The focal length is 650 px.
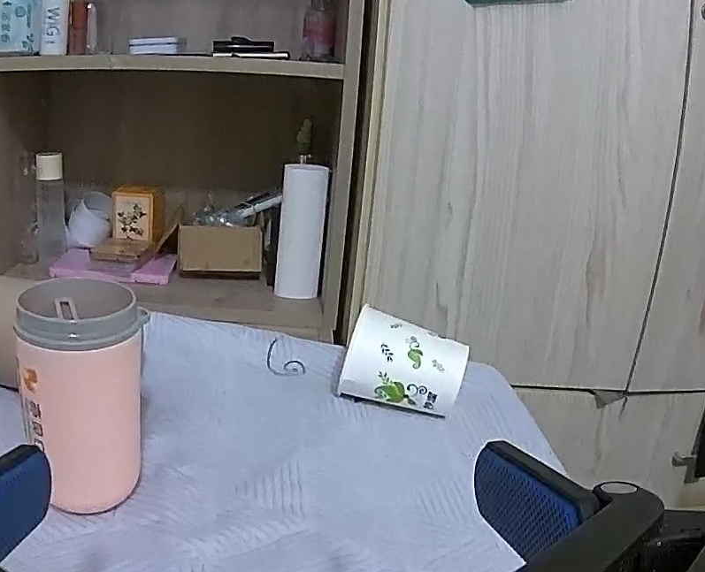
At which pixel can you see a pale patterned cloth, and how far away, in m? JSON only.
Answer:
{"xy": [295, 512], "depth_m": 0.331}

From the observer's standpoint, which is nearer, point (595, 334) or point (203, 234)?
point (595, 334)

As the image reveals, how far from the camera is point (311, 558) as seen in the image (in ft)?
0.981

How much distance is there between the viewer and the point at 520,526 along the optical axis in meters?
0.115

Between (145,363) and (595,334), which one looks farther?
(595,334)

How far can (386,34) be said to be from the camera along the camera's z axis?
2.190 ft

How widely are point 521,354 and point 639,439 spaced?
9.94 inches

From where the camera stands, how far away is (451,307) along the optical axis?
76.7 cm

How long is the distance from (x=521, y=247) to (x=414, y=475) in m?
0.433

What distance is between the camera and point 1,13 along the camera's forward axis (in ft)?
2.227

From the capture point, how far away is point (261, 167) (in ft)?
3.379

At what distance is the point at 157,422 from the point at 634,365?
2.144 ft

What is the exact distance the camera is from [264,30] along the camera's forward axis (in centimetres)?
96.1

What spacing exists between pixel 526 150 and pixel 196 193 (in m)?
0.546

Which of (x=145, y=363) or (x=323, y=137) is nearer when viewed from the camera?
(x=145, y=363)

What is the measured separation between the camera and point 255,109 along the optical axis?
100.0 centimetres

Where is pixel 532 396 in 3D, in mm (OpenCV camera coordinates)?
(231, 138, 815)

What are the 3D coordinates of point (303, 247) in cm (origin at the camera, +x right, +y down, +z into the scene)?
(-6.3, -5.1, 86.0)
